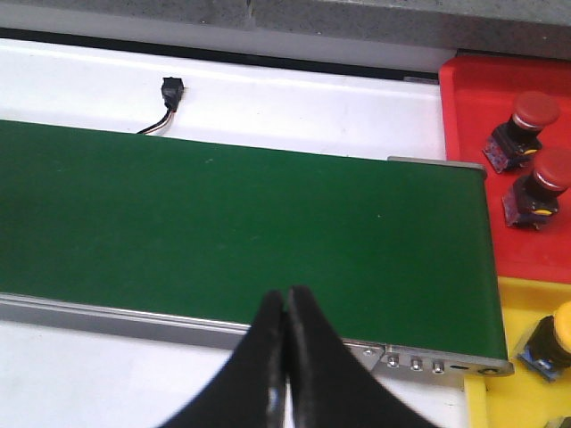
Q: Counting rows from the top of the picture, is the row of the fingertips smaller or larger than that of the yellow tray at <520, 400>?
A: The row number is smaller for the fingertips.
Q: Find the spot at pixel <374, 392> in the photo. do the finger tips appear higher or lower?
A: In the photo, the finger tips appear higher than the spot at pixel <374, 392>.
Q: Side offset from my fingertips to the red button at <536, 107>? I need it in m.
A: I'd say 0.209 m to the right.
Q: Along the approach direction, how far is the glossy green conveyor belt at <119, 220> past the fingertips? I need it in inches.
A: Around 8.0 in forward.
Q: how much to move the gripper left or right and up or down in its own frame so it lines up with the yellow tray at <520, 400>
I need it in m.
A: Aligning the claw with the yellow tray at <520, 400> in the end effector's frame takes 0.170 m to the right and 0.178 m down.
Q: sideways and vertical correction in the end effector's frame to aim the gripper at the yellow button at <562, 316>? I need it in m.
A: Move the gripper 0.176 m to the right and 0.097 m down.
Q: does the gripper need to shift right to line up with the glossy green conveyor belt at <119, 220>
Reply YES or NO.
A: NO.
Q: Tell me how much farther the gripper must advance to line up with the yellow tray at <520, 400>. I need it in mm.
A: About 157 mm.
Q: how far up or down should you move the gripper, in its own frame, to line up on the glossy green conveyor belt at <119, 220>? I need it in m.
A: Shift 0.055 m down.
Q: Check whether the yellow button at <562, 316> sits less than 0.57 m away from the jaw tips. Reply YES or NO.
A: YES.
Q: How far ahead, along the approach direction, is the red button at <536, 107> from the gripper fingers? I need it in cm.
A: Looks like 28.2 cm.
